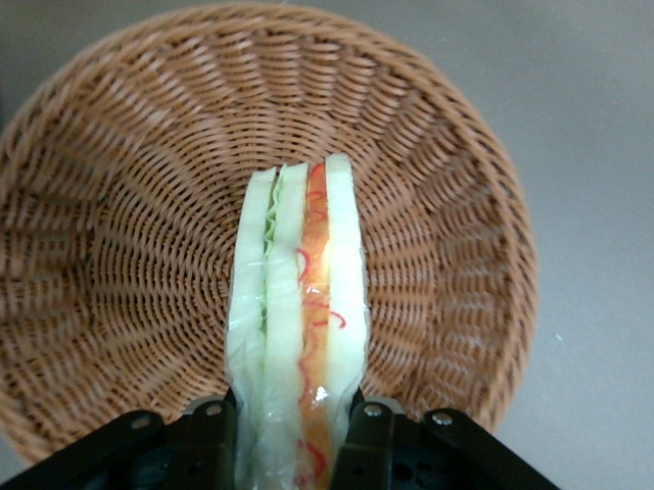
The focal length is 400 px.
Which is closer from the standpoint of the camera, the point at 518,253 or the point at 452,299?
the point at 518,253

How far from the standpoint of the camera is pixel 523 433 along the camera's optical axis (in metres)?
0.27

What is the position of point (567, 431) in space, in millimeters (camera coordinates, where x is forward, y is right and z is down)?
(276, 167, 127)

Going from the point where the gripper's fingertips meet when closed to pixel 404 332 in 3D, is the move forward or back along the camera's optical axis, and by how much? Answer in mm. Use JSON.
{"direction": "forward", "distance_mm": 82}

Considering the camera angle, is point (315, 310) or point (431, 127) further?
point (431, 127)

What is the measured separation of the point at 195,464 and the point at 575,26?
32.2 cm

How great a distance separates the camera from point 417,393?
243mm

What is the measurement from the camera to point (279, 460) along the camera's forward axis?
11.3 cm

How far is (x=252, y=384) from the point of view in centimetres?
12.7

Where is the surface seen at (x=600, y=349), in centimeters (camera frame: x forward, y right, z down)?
(27.4, 18.8, 6.9)

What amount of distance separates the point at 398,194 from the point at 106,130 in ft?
0.55

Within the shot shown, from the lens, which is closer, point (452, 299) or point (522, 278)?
point (522, 278)

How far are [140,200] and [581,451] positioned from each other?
0.34 metres

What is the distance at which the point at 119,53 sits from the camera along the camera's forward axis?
0.622 feet

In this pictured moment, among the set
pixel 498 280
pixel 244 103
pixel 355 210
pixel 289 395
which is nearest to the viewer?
pixel 289 395

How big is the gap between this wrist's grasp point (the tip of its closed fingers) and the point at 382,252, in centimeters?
10.2

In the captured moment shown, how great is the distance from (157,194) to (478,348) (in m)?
0.21

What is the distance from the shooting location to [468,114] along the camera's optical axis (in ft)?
0.66

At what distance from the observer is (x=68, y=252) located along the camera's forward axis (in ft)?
0.75

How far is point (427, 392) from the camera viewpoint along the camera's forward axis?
238mm

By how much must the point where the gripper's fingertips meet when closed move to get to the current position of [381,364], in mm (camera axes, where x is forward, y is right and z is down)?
(83, 44, 19)

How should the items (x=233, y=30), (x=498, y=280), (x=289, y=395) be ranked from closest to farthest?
1. (x=289, y=395)
2. (x=233, y=30)
3. (x=498, y=280)

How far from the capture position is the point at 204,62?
0.685 ft

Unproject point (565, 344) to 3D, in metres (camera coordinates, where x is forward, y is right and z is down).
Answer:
(0.272, 0.163, 0.065)

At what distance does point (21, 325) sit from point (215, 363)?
104mm

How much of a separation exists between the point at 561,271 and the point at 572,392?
0.09 meters

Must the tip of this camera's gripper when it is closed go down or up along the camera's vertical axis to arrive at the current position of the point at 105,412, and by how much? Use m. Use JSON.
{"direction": "down", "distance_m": 0.043}
